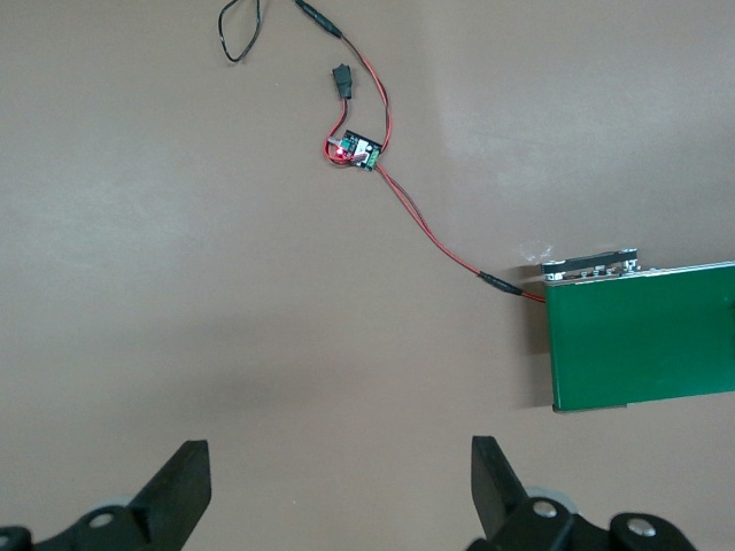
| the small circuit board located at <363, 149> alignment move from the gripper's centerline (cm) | right by 0.0; up by 18.8 |
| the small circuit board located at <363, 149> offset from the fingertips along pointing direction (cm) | 39.7 |
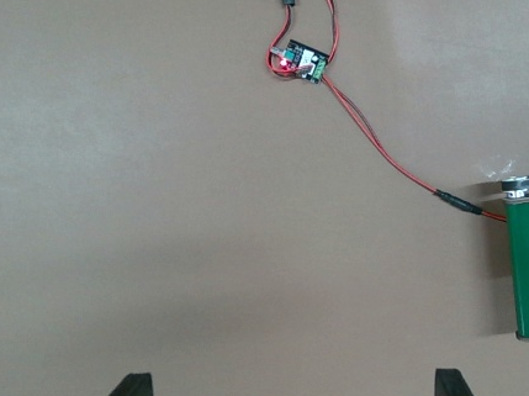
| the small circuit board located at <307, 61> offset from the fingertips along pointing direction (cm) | 39.6 |
